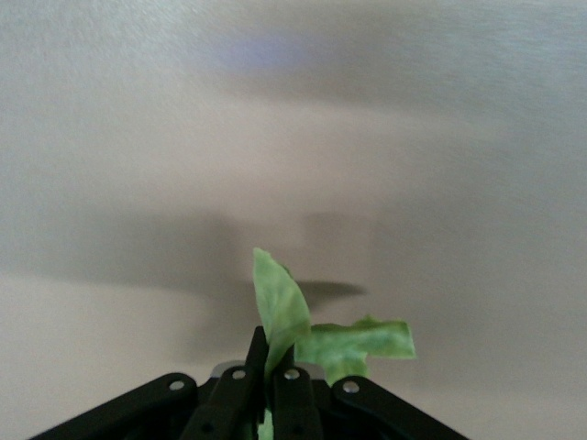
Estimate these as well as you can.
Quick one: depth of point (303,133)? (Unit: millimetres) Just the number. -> 151
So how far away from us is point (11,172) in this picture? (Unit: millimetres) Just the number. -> 158
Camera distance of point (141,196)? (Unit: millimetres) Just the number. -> 164
